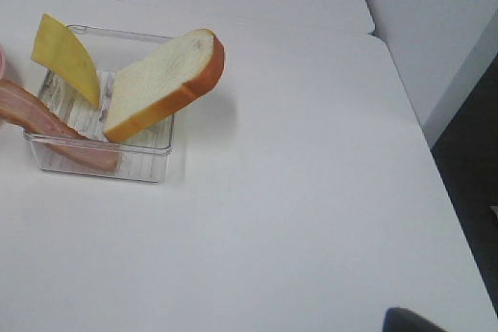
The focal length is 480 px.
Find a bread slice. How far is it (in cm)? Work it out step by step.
Pixel: (183, 69)
Edge pixels: (106, 116), (222, 45)
Apparent size = √((222 - 106)² + (116 - 45)²) = 136 px
True size ≈ 13.1 cm
Distance = focal length × true size / apparent size = 480 × 13.1 / 136 = 46.2 cm
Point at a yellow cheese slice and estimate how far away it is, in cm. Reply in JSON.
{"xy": [59, 50], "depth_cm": 49.1}
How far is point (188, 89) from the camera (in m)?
0.430
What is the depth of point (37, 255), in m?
0.398
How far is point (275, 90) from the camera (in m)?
0.565
